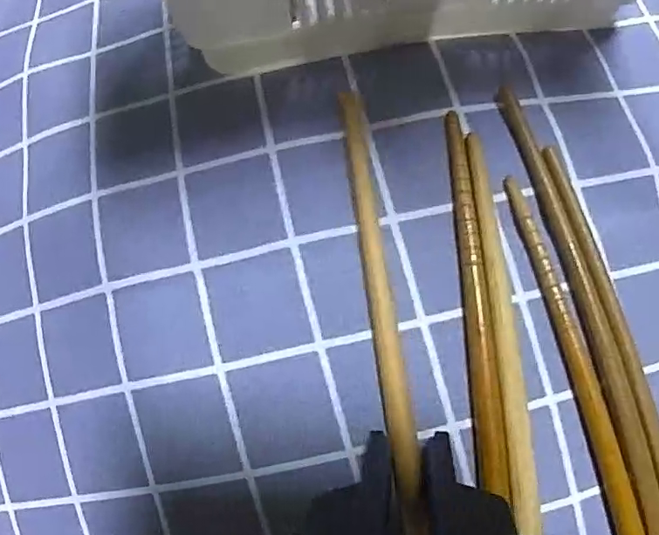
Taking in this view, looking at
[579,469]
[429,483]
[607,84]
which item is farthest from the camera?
[607,84]

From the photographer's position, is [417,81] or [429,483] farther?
[417,81]

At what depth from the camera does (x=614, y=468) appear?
0.380ft

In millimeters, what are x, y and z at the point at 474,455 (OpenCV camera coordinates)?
(35, 46, 124)

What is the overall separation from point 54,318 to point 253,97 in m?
0.08

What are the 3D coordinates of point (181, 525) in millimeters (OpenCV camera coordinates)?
(-40, 65, 125)

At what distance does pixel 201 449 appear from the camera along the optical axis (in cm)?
12.9

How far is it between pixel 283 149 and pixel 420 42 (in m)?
0.05

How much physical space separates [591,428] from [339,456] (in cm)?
6.5

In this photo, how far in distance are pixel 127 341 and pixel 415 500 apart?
0.278 ft

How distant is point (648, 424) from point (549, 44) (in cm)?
11.6

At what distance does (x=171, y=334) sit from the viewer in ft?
0.45

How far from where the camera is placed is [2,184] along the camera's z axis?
0.15m

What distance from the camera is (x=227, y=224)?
0.14 metres

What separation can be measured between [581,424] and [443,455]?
0.04 m

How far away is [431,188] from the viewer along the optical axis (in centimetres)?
13.9

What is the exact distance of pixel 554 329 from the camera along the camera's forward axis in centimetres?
12.9

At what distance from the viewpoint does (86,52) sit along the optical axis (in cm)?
15.9

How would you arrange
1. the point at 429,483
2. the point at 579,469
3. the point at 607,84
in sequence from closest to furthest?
the point at 429,483
the point at 579,469
the point at 607,84

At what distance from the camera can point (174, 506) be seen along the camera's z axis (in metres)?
0.13

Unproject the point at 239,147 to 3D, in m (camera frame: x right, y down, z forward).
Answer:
(-0.025, -0.033, 0.146)
